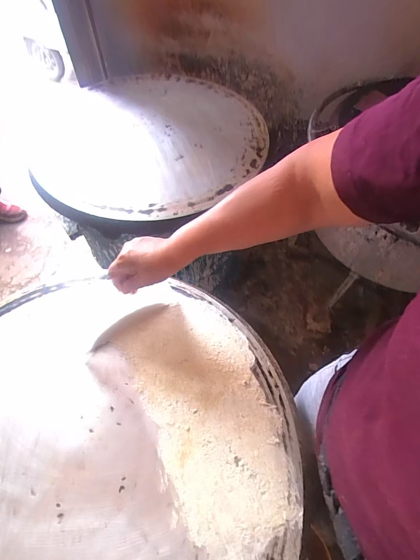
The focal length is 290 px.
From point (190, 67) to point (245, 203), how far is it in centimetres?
126.4

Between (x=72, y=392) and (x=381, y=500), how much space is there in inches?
16.22

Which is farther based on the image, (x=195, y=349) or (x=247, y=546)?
(x=195, y=349)

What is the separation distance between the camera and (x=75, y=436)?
41.4 centimetres

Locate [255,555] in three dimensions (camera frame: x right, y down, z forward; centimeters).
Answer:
(5.7, 34.5, 36.2)

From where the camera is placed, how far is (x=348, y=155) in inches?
9.19

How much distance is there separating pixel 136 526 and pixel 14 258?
4.812 ft

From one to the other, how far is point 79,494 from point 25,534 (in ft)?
0.230

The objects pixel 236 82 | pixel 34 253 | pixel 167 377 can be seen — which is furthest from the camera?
pixel 34 253

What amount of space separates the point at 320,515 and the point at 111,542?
0.697 m

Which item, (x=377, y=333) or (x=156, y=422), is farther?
(x=156, y=422)

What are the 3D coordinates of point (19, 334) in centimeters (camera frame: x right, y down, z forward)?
(-33.6, 9.7, 51.3)

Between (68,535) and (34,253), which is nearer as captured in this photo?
(68,535)

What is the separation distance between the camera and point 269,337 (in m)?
1.347

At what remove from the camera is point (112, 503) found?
37.8cm

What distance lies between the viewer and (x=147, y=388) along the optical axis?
0.453 m

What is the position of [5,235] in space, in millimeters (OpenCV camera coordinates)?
(-1114, -241, 1578)

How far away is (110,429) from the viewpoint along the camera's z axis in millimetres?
421

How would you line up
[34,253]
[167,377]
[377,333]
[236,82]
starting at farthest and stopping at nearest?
[34,253] > [236,82] > [167,377] > [377,333]

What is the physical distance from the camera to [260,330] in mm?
1358

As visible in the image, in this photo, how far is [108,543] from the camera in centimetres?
35.8

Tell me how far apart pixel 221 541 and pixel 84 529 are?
173 mm

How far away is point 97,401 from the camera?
0.440 metres
